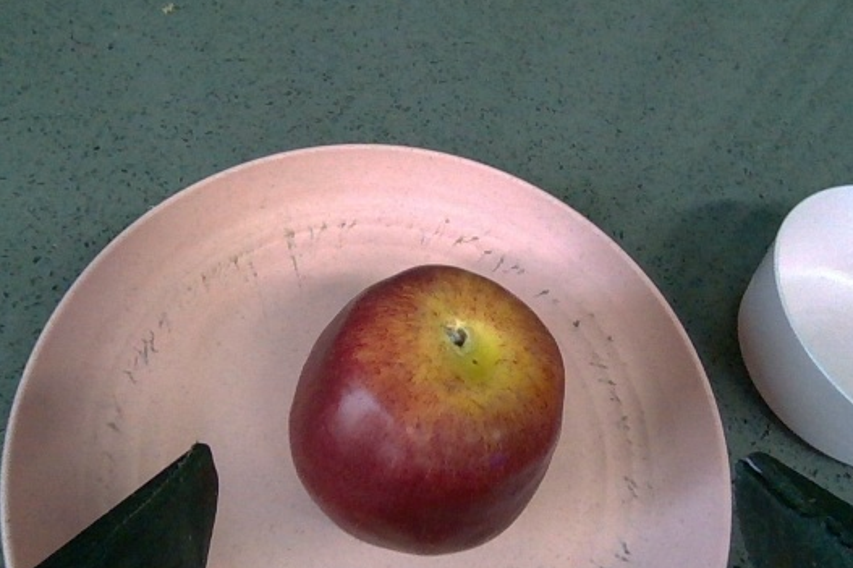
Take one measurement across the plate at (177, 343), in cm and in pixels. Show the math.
True size ≈ 22.1 cm
Edges: (8, 429), (721, 429)
Size in pixels = 721 − 8 = 713 px
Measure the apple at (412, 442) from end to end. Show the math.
True size ≈ 7.7 cm
Edges: (364, 539), (492, 283)
Size in pixels = √((492 − 364)² + (539 − 283)²) = 286 px
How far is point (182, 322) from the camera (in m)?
0.23
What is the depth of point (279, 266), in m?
0.25
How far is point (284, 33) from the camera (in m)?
0.33
